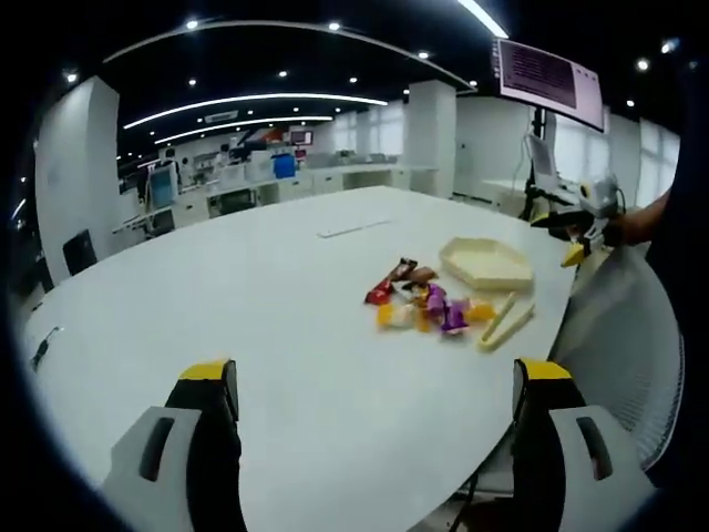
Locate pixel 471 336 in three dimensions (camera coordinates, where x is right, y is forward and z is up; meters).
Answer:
(0.136, 0.290, -0.100)

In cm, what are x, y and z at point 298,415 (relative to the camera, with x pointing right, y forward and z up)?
(-7.4, 19.1, -15.2)

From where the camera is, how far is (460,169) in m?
4.676

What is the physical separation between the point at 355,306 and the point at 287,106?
23.163 ft

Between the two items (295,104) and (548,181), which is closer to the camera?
(548,181)

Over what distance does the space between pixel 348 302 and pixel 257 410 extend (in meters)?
0.219

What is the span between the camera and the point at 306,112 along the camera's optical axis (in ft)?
19.163

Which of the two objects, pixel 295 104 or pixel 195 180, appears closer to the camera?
pixel 195 180

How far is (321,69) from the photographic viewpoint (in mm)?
3318

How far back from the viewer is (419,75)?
3.542 m

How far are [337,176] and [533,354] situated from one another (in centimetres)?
269.8

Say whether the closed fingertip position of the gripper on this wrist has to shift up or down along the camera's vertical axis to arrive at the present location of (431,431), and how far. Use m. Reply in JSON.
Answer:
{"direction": "down", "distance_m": 0.109}

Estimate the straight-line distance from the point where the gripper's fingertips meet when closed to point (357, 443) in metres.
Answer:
0.122

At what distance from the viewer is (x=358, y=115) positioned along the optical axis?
19.339ft

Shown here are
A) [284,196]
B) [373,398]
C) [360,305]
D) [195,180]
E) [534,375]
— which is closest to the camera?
[534,375]

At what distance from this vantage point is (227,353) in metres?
0.255

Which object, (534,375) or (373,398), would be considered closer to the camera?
(534,375)

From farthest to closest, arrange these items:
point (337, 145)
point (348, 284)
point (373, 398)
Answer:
1. point (337, 145)
2. point (348, 284)
3. point (373, 398)

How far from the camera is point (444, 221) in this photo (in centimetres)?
76.8

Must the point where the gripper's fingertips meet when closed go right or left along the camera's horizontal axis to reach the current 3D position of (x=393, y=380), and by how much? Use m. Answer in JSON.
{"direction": "right", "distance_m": 0.027}

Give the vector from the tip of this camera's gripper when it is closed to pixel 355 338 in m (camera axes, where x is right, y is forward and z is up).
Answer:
(-0.020, 0.172, -0.048)

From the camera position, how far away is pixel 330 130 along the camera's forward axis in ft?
20.814

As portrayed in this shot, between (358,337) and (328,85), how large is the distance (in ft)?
19.299

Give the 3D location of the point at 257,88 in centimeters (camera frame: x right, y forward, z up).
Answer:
(-245.7, 353.1, 375.5)

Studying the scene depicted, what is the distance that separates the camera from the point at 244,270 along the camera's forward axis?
46.3 cm

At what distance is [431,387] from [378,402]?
0.198ft

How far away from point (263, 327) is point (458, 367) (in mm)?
270
